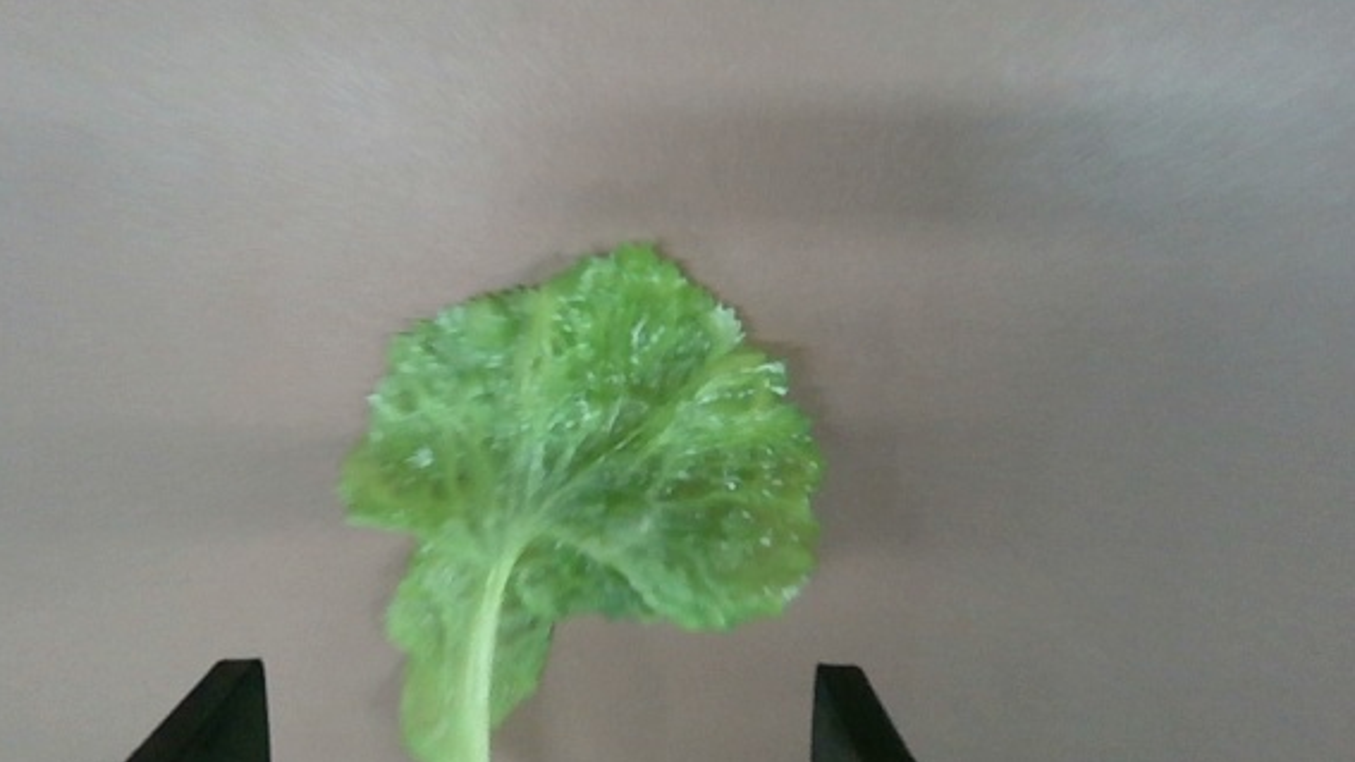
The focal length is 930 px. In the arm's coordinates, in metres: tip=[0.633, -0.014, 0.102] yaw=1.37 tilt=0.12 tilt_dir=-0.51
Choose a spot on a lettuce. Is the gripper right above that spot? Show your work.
Lettuce: at (591, 462)
Going straight down, the gripper lands at: (571, 529)
Gap right in the image: about 0.006 m
Gap up in the image: about 0.016 m
Image right, in the arm's axes = (cos(yaw), sin(yaw)) = (cos(1.37), sin(1.37)) = (0.199, 0.980)
Image up, in the arm's axes = (-sin(yaw), cos(yaw)) = (-0.980, 0.199)
Move = gap right * image right + gap up * image up = 0.006 * (0.199, 0.980) + 0.016 * (-0.980, 0.199) = (-0.014, 0.009) m
Goal = tip + move = (0.633, -0.014) + (-0.014, 0.009) = (0.619, -0.005) m
Distance to move = sqrt((-0.014)^2 + 0.009^2) = 0.017 m
Lined up (within 0.02 m)? 0.017 < 0.02, so yes
